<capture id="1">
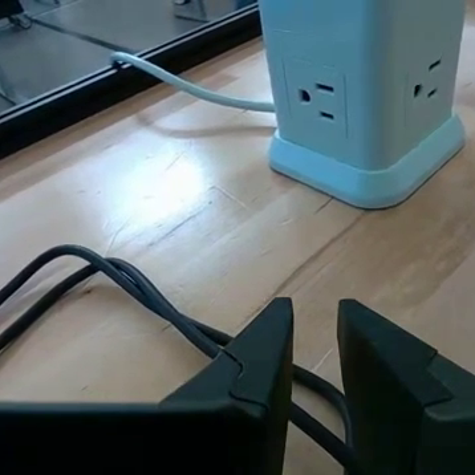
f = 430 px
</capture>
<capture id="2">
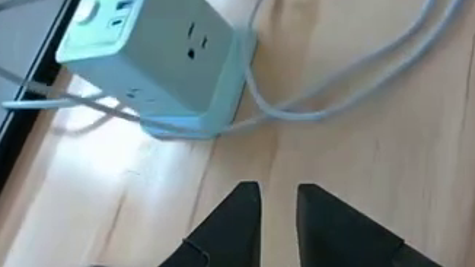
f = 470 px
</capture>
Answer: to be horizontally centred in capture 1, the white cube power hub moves left.
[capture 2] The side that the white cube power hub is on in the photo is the left.
